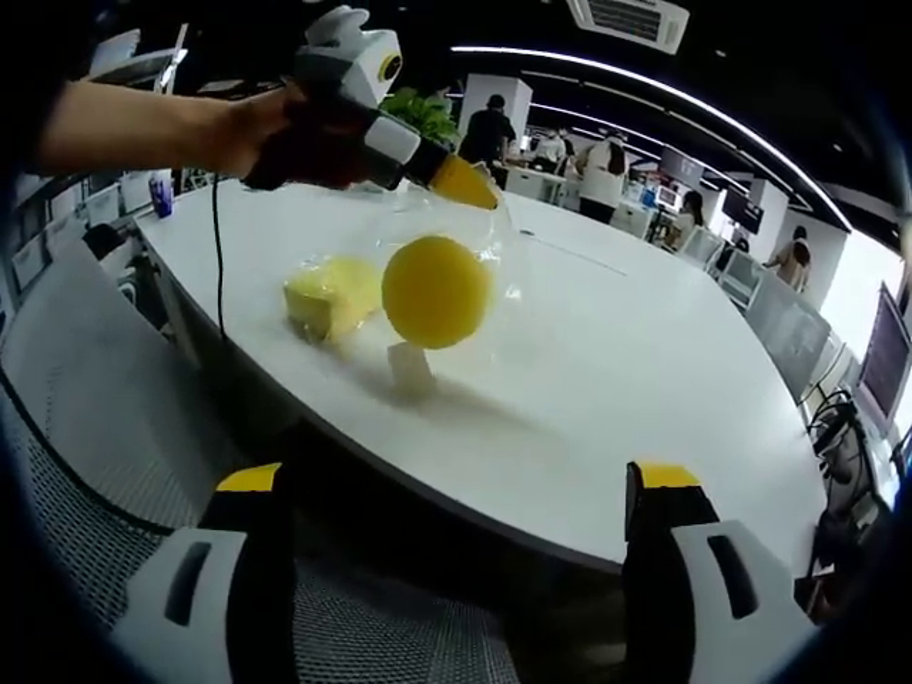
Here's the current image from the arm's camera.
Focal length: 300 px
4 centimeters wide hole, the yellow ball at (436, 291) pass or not No.
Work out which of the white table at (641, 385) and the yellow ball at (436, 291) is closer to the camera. yellow ball
